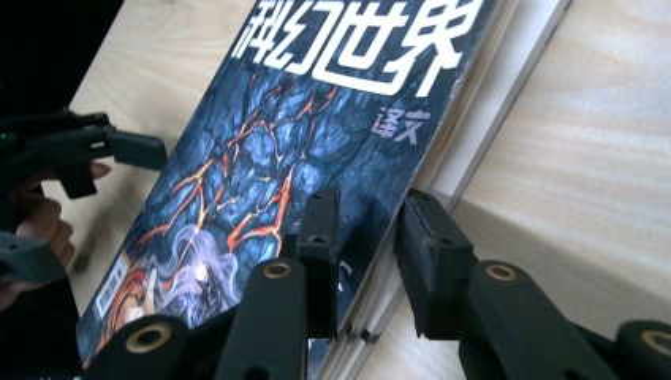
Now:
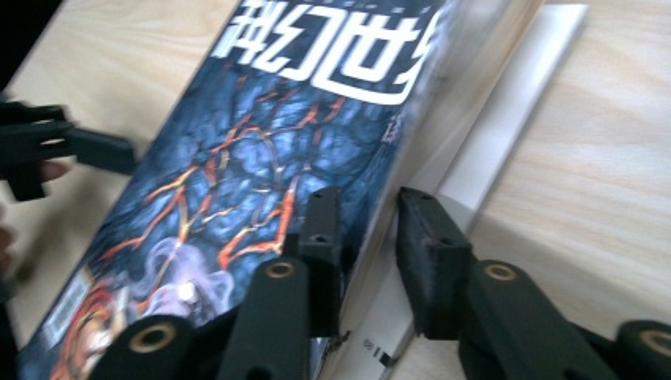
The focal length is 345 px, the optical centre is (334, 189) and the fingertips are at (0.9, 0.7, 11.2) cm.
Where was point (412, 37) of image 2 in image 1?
[400, 22]
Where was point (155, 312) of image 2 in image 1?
[178, 290]
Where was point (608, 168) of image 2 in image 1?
[595, 126]
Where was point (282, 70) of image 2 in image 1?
[287, 65]
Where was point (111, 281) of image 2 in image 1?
[144, 263]
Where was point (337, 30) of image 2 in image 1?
[335, 22]
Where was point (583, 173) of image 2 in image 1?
[568, 136]
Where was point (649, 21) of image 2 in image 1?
out of view
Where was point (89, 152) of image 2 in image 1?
[126, 152]
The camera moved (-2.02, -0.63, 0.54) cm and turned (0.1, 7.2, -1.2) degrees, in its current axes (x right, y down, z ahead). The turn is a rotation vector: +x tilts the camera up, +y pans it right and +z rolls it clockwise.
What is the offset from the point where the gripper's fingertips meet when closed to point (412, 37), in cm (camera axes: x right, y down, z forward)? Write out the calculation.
Match in image 1: (400, 22)
Lens distortion: small
Corrected for the turn = (400, 22) rotated by (-0.1, -7.2, 1.2) degrees = (359, 26)
Disparity in x = 359 - 412 = -53 px
Pixels from centre = 359 - 334 = 25 px
Depth = (focal length * move right - pixels from centre * move ahead) / disparity = (345 * (-2.02) - 25 * 0.54) / (-53) = (-696.9 - 13.5) / (-53) = -710.4 / (-53) = 13.4 cm
Right of the camera = (x - centre x) * depth / focal length = (412 - 334) * 13.4 / 345 = 3.0 cm
Down from the camera = (y - centre y) * depth / focal length = (37 - 189) * 13.4 / 345 = -5.9 cm
Offset = (right, down, depth) - fingertips = (3.0, -5.9, 13.4) - (0.9, 0.7, 11.2) = (2.1, -6.6, 2.2) cm
Would closing now pinch that exact spot? no
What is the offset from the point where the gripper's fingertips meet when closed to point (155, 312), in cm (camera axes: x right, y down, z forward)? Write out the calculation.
Match in image 1: (178, 290)
Lens distortion: small
Corrected for the turn = (178, 290) rotated by (-0.1, -7.2, 1.2) degrees = (120, 294)
Disparity in x = 120 - 155 = -35 px
Pixels from centre = 120 - 334 = -214 px
Depth = (focal length * move right - pixels from centre * move ahead) / disparity = (345 * (-2.02) - (-214) * 0.54) / (-35) = (-696.9 - (-115.56)) / (-35) = -581.34 / (-35) = 16.6 cm
Right of the camera = (x - centre x) * depth / focal length = (155 - 334) * 16.6 / 345 = -8.6 cm
Down from the camera = (y - centre y) * depth / focal length = (312 - 189) * 16.6 / 345 = 5.9 cm
Offset = (right, down, depth) - fingertips = (-8.6, 5.9, 16.6) - (0.9, 0.7, 11.2) = (-9.5, 5.2, 5.4) cm
Would closing now pinch that exact spot? no
